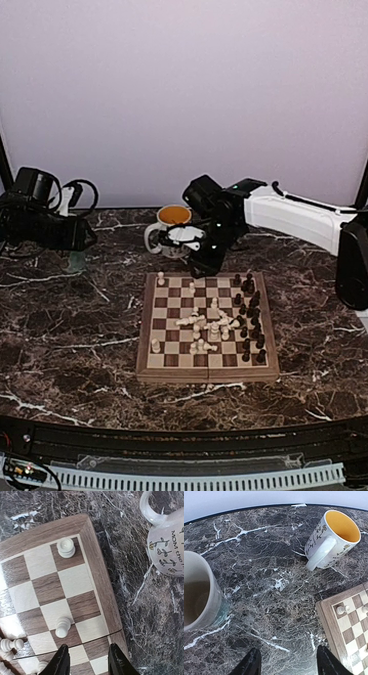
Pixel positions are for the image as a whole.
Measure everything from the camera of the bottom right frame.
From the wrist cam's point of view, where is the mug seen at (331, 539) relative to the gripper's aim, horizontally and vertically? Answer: Jog 7.7 cm right and 7.2 cm up.
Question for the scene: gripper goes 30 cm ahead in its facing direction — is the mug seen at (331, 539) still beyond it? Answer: no
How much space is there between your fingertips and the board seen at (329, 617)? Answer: I estimate 18.6 cm.
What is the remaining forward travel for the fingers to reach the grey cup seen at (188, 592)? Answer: Looks like 9.7 cm.
